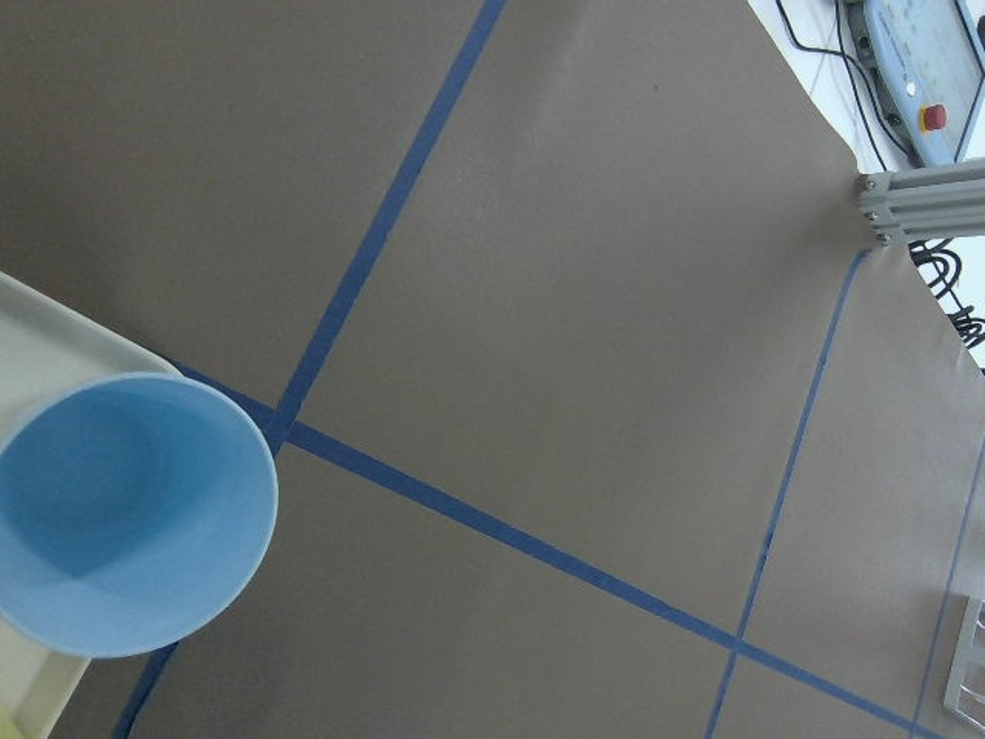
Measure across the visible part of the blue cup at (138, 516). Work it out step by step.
Real size ≈ 7.6 cm
Endpoints: (138, 373), (138, 653)
Size in the image = 653 - 373 = 280 px
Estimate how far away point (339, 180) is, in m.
0.31
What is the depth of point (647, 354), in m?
0.45
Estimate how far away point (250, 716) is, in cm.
30.2
